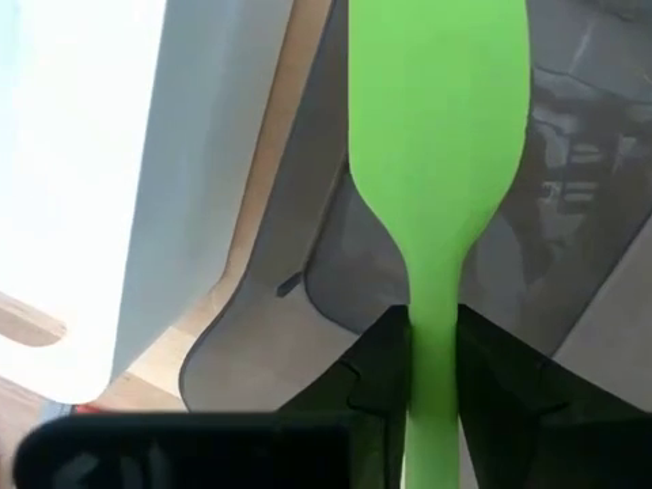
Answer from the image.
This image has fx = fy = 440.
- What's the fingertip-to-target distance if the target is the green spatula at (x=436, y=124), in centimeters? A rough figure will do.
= 5
